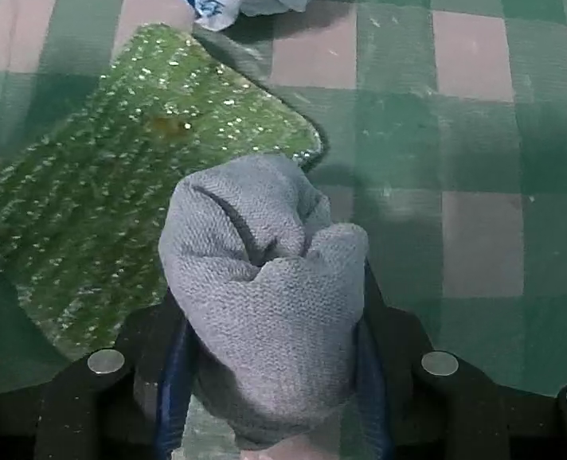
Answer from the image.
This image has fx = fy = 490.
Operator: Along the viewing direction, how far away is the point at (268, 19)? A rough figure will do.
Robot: Somewhere near 17 centimetres.
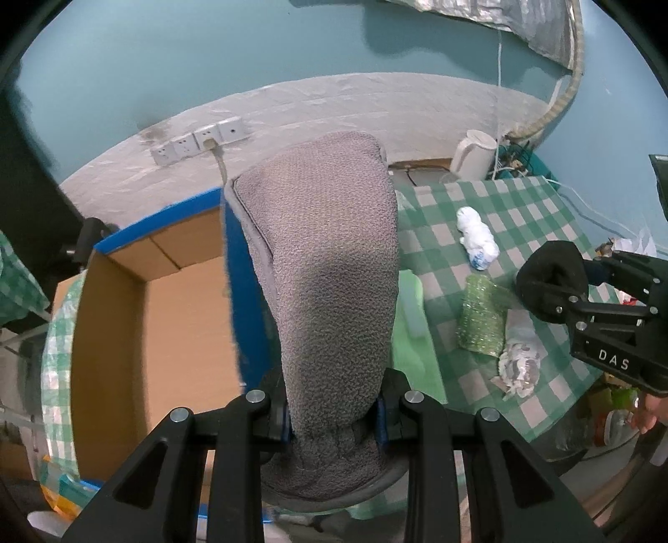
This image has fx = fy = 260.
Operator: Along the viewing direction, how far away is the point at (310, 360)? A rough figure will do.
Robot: Somewhere near 9 centimetres.
